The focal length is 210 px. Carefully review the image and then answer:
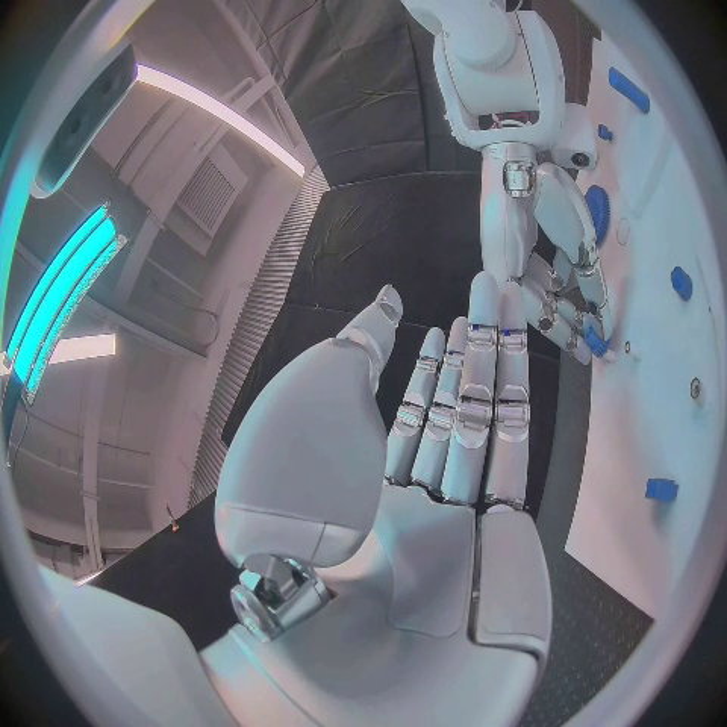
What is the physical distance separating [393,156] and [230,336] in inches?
59.25

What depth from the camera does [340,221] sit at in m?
1.096

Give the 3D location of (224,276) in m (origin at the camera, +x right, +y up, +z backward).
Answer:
(-1.208, 0.607, -1.432)

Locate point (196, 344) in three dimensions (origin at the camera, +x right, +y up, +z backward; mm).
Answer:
(-1377, 136, -1308)

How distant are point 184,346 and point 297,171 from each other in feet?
5.099

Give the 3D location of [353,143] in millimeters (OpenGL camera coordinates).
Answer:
(-83, 1092, -972)

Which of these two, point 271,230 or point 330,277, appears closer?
point 330,277

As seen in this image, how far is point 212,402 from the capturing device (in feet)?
4.129

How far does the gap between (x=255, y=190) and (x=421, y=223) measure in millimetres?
1794

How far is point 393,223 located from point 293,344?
0.707 m

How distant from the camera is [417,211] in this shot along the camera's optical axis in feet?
2.972

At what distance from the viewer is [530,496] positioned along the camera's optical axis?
477 millimetres

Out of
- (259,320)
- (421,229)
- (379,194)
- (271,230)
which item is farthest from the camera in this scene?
(271,230)

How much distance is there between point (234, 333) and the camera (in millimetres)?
1341

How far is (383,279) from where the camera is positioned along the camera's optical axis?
0.873m

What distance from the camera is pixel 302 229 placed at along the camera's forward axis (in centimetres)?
131.2

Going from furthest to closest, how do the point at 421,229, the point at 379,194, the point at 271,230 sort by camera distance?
the point at 271,230 > the point at 379,194 > the point at 421,229

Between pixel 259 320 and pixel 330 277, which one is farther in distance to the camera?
pixel 259 320

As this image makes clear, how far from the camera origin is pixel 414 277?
2.680 ft

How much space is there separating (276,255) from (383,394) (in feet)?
4.022

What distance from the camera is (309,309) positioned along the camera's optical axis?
100.8 centimetres

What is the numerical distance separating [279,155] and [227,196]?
23.51 inches

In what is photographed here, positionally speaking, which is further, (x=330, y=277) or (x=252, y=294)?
(x=252, y=294)
